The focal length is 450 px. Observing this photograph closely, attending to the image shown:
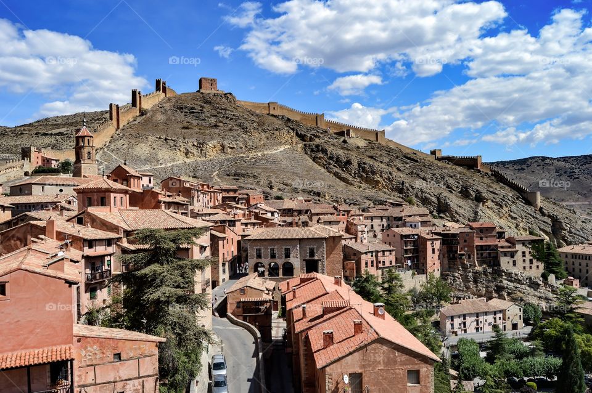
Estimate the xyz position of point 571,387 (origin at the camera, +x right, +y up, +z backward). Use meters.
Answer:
(26.10, -18.05, -42.56)

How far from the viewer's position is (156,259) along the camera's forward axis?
21219 mm

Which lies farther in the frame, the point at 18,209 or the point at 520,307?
the point at 520,307

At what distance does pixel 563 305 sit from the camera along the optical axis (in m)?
63.6

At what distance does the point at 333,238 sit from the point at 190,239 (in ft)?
75.0

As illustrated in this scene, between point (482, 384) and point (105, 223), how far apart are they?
134 feet

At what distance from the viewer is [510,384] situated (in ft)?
157

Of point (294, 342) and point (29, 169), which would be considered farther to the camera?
point (29, 169)

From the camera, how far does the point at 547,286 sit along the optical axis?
2864 inches

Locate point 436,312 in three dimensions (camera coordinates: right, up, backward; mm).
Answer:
(19176, -15819, -61250)

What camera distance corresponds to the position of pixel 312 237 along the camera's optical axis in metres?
42.4

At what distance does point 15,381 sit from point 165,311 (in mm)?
6571

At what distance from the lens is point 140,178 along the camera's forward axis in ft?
163

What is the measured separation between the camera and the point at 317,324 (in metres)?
19.8

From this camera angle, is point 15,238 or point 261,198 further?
point 261,198

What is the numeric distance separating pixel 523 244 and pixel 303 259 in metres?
49.0

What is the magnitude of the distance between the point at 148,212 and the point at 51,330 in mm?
15126

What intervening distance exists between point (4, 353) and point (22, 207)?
35.5 m

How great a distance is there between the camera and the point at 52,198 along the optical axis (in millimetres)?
46375

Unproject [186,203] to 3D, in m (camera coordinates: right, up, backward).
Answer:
(-12.02, -0.78, -49.44)

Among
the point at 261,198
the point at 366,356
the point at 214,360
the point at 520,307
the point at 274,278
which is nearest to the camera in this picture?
the point at 366,356

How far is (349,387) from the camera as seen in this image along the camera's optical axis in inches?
637

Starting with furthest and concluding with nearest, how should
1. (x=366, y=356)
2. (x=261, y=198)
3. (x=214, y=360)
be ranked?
(x=261, y=198) > (x=214, y=360) > (x=366, y=356)
